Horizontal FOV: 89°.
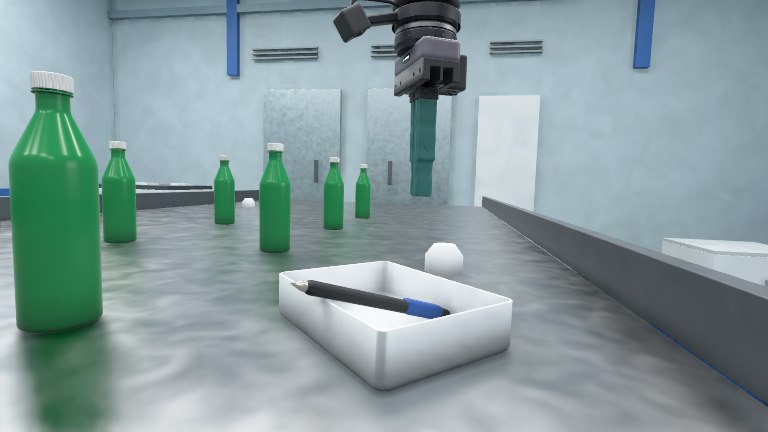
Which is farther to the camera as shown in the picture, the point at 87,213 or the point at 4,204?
the point at 4,204

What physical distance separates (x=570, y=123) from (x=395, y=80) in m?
4.853

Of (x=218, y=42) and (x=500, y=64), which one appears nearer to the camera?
(x=500, y=64)

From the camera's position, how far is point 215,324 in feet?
1.418

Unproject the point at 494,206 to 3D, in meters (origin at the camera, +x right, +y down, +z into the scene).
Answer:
(0.611, -0.053, 2.180)

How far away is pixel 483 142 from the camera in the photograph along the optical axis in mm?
4773

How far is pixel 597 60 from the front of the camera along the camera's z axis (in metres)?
4.558

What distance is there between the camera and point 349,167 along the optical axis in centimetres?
514.5

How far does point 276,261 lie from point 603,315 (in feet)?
1.850

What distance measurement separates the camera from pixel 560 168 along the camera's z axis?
4.715 meters

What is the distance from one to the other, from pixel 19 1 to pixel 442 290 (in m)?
6.195

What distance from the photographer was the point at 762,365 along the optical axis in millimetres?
304

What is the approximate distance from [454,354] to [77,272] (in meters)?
0.385

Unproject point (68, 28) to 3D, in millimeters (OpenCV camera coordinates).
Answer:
(-3957, -2352, 4941)

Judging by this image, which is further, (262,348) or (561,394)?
(262,348)

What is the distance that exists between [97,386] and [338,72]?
5.180 m

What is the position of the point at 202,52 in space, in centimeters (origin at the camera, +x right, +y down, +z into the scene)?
(-247.1, -222.6, 536.3)

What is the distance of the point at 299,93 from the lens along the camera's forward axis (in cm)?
510.8

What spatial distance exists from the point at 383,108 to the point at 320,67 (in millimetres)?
1013

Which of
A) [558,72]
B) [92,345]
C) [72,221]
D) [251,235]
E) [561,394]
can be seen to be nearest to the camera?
[561,394]

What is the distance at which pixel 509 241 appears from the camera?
1.152 meters

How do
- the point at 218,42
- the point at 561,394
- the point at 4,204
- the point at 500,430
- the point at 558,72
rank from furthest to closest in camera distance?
1. the point at 218,42
2. the point at 558,72
3. the point at 4,204
4. the point at 561,394
5. the point at 500,430

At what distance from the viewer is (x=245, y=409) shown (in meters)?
0.274
